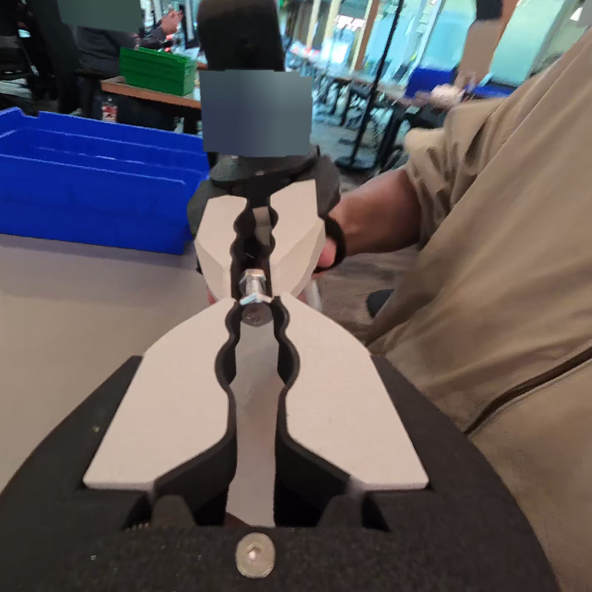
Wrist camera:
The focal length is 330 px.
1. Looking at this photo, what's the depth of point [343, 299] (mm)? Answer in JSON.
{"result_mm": 1776}
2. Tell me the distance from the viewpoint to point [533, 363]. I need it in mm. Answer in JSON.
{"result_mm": 260}
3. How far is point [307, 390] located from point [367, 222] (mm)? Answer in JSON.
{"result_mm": 361}
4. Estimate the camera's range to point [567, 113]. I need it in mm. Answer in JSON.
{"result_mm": 298}
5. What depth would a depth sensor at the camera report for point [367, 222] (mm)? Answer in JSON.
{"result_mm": 417}
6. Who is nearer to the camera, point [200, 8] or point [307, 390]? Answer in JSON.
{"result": "point [307, 390]"}
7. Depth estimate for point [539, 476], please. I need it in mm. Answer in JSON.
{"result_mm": 226}
